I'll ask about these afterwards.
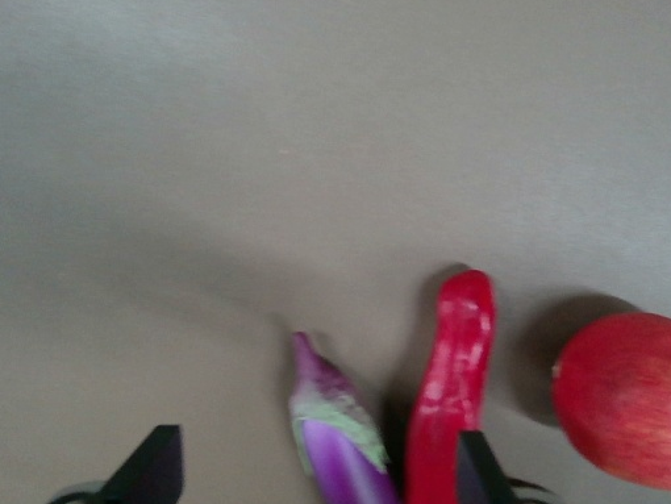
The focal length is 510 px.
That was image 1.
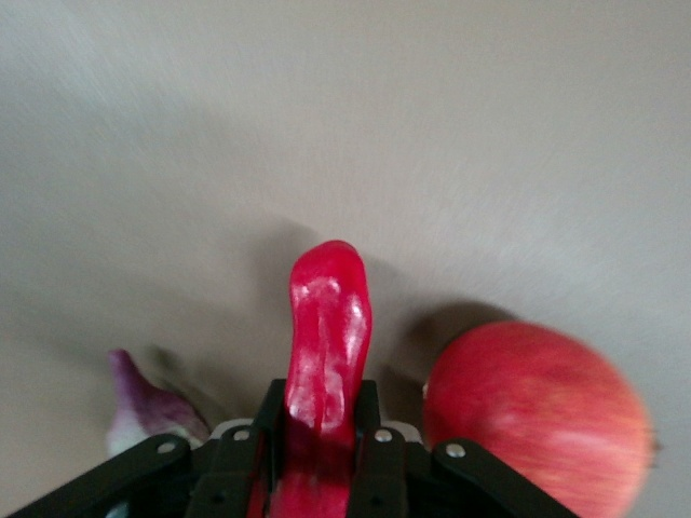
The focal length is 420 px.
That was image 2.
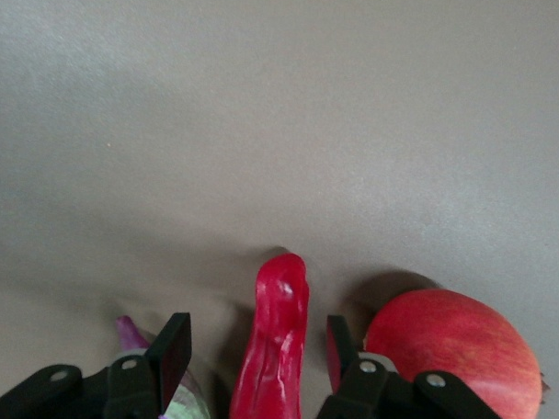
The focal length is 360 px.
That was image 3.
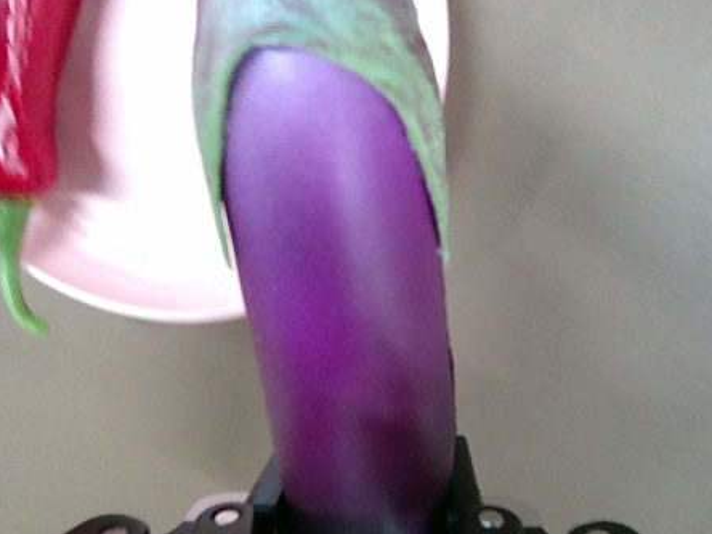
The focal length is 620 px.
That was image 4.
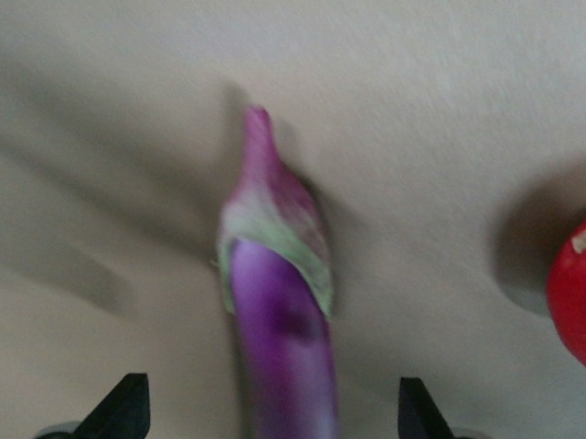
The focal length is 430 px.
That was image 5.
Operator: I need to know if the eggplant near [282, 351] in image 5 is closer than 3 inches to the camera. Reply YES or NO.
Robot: NO
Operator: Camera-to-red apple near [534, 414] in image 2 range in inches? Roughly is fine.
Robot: 5 inches
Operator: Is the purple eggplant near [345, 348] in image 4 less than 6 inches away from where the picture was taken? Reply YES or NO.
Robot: YES
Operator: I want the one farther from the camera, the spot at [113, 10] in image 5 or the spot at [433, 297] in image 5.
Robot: the spot at [433, 297] in image 5
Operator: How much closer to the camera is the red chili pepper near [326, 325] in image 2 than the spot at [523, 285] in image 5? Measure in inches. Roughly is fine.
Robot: 2 inches
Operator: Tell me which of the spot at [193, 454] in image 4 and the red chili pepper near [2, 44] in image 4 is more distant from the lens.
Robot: the spot at [193, 454] in image 4
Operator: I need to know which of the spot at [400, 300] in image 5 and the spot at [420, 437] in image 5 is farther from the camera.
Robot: the spot at [400, 300] in image 5
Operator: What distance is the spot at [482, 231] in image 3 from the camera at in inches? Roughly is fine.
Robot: 8 inches
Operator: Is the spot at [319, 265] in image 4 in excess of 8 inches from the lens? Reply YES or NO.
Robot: NO
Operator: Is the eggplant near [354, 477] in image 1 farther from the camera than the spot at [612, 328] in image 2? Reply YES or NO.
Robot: YES
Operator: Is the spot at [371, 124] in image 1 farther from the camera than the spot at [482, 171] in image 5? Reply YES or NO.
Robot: YES
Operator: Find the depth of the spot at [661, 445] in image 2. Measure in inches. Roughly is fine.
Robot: 8 inches
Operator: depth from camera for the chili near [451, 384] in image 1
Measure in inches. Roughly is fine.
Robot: 9 inches
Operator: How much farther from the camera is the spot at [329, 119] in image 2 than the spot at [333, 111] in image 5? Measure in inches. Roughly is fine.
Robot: 1 inch
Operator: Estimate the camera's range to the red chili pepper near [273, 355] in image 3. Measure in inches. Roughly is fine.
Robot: 6 inches
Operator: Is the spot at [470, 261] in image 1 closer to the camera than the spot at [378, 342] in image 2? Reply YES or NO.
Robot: NO
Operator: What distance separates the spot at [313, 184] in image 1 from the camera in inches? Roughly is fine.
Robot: 10 inches
